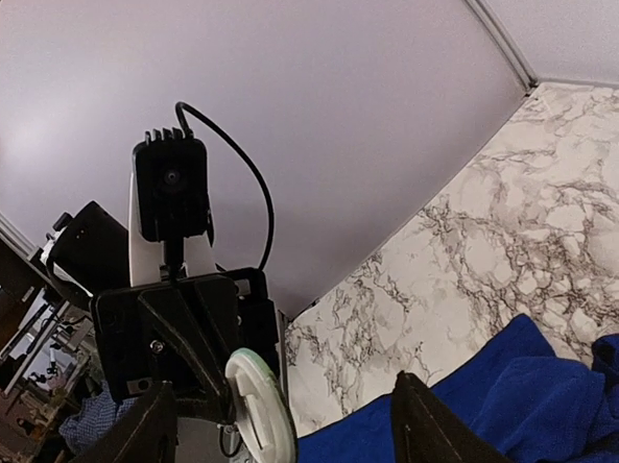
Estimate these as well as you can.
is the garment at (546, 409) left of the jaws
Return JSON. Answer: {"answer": false}
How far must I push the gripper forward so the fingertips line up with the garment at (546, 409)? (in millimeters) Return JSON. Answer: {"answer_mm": 26}
